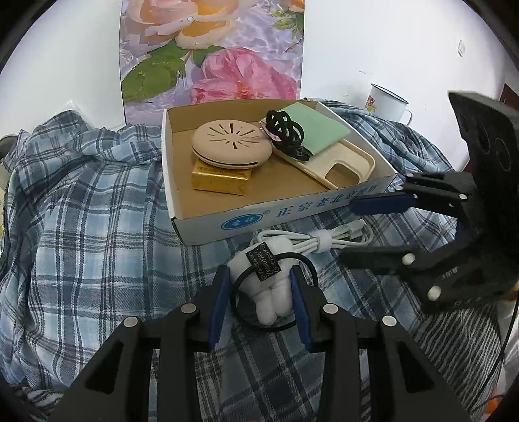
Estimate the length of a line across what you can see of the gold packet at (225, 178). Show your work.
True size ~ 5.1 cm
Edges: (192, 171), (247, 184)
Size in pixels = sqrt((247 - 192)**2 + (184 - 171)**2) = 57 px
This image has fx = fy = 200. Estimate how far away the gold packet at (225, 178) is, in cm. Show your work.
Depth = focal length * true size / size in pixels = 200 * 5.1 / 57 = 17.9 cm
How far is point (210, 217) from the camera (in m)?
0.12
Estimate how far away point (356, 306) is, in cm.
13.5
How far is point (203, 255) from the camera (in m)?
0.15
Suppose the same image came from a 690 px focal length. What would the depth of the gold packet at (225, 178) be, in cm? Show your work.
Depth = focal length * true size / size in pixels = 690 * 5.1 / 57 = 61.7 cm
